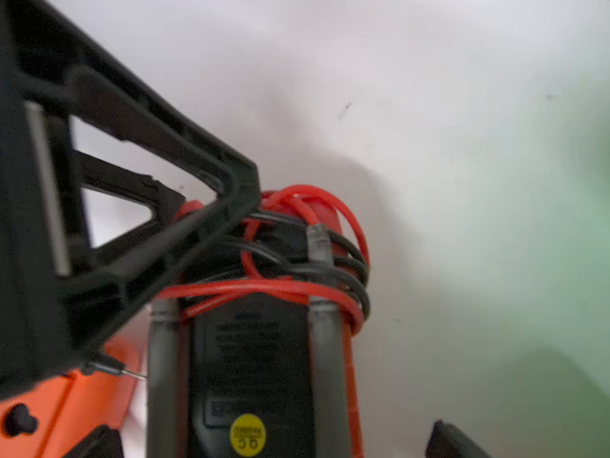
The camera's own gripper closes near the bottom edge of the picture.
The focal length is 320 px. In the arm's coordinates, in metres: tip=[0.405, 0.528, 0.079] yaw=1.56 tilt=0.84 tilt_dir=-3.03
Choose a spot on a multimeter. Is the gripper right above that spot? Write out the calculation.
Multimeter: at (254, 370)
Going straight down, the gripper lands at: (275, 439)
Offset right in the picture ≈ -0.007 m
Offset up in the picture ≈ 0.019 m
Picture right, in the arm's axes = (cos(yaw), sin(yaw)) = (cos(1.56), sin(1.56)) = (0.011, 1.000)
Picture up, in the arm's axes = (-sin(yaw), cos(yaw)) = (-1.000, 0.011)
Move = offset right · picture right + offset up · picture up = -0.007 · (0.011, 1.000) + 0.019 · (-1.000, 0.011) = (-0.019, -0.007) m
New position = tip + move = (0.405, 0.528) + (-0.019, -0.007) = (0.386, 0.521) m
Distance to move = √((-0.019)² + (-0.007)²) = 0.02025 m
Lined up (within 0.02 m)? 0.02025 ≥ 0.02, so no
